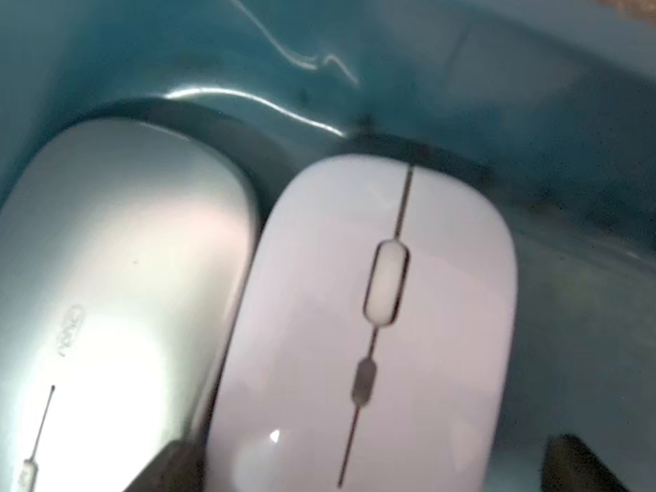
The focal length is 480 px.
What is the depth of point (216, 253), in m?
0.10
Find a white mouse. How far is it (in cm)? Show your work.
Pixel: (354, 420)
Endpoints: (222, 374), (494, 430)
Apparent span = sqrt((494 - 222)^2 + (430 - 374)^2) = 278 px
Actual span ≈ 5.5 cm
Distance from the camera = focal length * actual span / apparent span = 480 * 5.5 / 278 = 9.5 cm
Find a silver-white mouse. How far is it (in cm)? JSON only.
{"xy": [100, 299], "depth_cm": 9.8}
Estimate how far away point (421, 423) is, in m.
0.09
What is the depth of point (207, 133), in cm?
11.7
